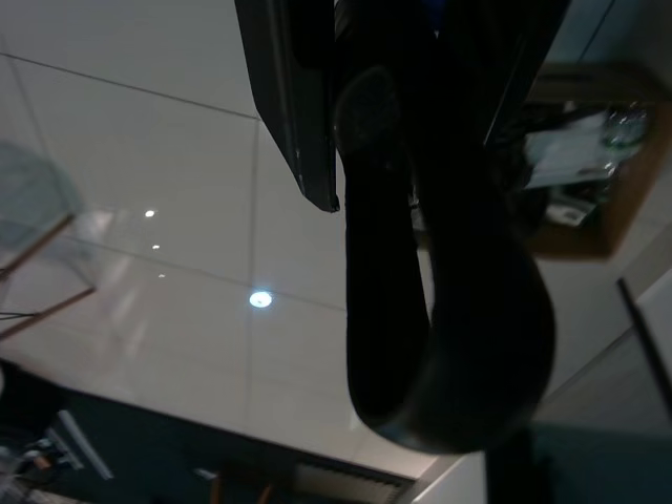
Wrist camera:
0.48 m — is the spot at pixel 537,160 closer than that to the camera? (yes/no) No.
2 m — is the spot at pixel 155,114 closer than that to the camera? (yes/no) Yes.
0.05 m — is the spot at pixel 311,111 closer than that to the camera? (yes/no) No.
